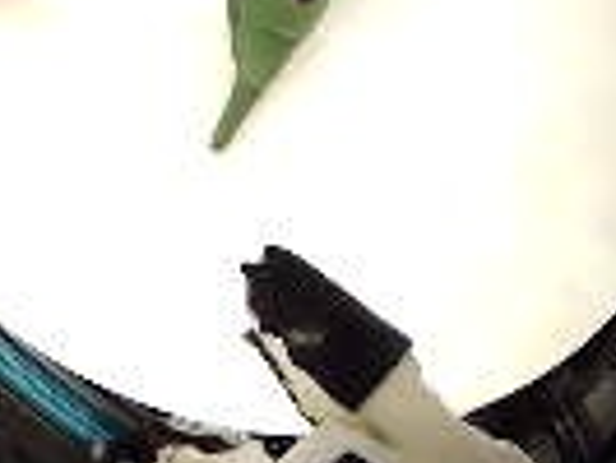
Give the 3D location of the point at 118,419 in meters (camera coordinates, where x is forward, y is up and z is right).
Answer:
(0.395, -0.263, -0.222)

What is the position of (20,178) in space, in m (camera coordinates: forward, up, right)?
(0.192, 0.035, -0.205)

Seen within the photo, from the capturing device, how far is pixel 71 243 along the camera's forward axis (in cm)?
22.0

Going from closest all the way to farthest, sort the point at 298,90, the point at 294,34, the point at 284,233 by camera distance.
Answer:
the point at 294,34, the point at 298,90, the point at 284,233

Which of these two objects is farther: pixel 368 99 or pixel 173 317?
pixel 173 317

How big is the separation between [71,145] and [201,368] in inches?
8.24

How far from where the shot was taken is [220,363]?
0.922ft

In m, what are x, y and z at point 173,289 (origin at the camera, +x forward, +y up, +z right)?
(0.247, -0.045, -0.095)

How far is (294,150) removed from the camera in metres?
0.221

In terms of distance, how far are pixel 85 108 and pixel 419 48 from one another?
0.219 m

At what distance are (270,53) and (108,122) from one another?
11.5cm

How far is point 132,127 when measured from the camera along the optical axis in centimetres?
19.5

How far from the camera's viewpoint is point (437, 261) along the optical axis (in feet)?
0.884

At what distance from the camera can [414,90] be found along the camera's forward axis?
0.219 metres

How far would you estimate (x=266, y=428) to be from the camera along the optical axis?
0.321m

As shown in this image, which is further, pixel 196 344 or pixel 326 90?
pixel 196 344

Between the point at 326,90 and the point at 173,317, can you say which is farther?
the point at 173,317

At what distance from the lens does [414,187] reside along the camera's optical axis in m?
0.244

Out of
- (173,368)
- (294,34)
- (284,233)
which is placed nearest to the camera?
(294,34)

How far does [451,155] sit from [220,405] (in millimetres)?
270

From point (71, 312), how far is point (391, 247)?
0.254 m

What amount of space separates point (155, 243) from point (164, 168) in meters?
0.056

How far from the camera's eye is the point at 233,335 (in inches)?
10.65
